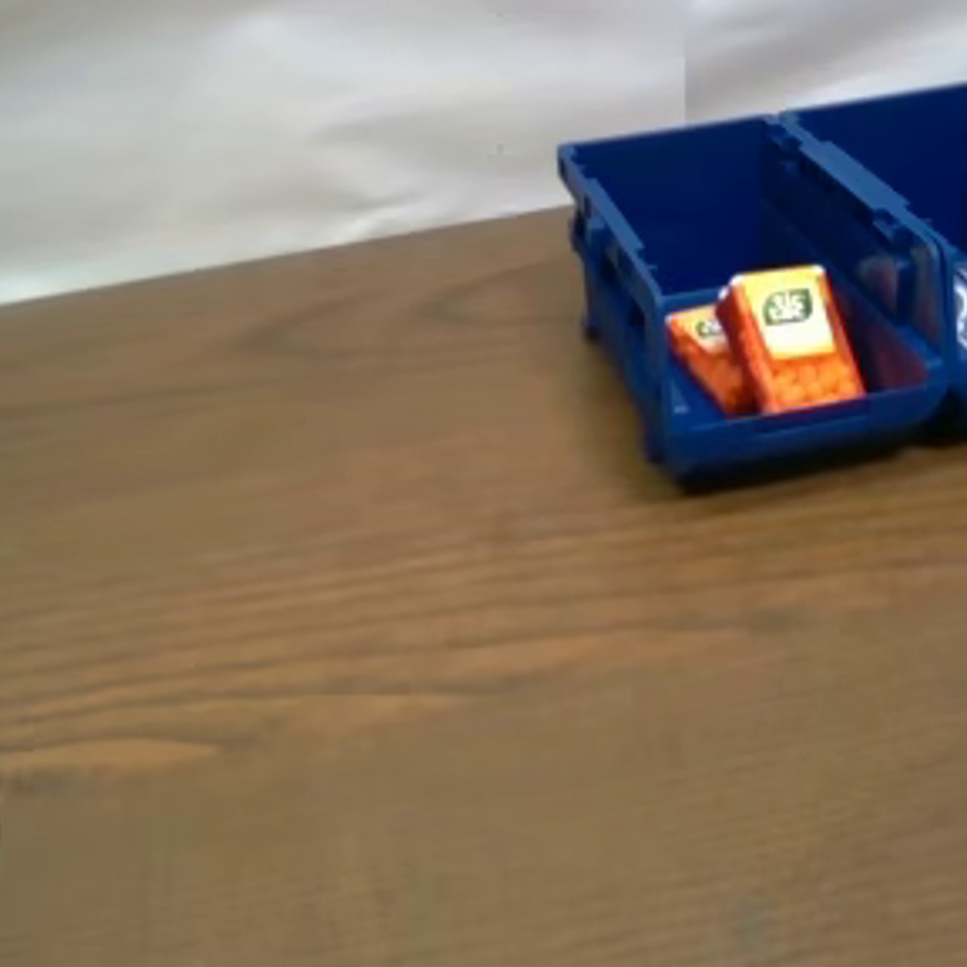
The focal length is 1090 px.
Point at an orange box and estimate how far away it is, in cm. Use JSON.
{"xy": [780, 320], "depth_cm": 39.4}
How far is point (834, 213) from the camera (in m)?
0.417
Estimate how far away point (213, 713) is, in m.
0.331
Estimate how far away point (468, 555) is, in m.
0.380
